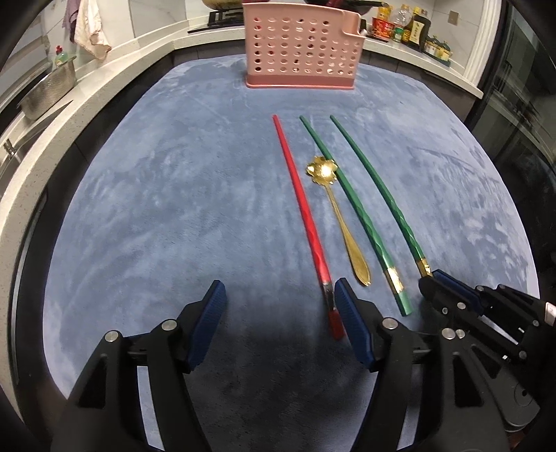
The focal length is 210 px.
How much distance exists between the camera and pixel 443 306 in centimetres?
10.8

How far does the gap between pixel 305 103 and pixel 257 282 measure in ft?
0.810

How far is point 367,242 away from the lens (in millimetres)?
161

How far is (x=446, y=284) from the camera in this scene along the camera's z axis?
0.402 feet

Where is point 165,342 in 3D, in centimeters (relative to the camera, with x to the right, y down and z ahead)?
(-4.3, 4.4, 6.4)

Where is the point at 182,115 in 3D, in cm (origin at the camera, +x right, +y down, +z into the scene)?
(-13.3, -15.2, 24.7)

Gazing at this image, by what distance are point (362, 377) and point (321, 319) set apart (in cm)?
5.4

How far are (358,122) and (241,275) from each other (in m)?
0.237

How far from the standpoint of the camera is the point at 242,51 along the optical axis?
0.524 metres

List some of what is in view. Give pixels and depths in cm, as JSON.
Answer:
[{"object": "blue cloth", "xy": [156, 208], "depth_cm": 17.2}, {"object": "red chopstick", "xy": [306, 215], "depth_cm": 16.8}]

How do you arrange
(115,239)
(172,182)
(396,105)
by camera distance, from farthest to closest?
(396,105) > (172,182) > (115,239)

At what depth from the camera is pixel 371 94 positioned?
300 mm

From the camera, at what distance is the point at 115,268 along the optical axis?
142 mm

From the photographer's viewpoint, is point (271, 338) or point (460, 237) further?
point (460, 237)

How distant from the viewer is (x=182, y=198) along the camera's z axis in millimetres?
178

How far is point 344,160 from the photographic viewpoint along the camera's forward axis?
20.6cm

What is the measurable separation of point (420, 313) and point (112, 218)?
29.0 centimetres

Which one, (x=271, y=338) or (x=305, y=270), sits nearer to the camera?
(x=271, y=338)
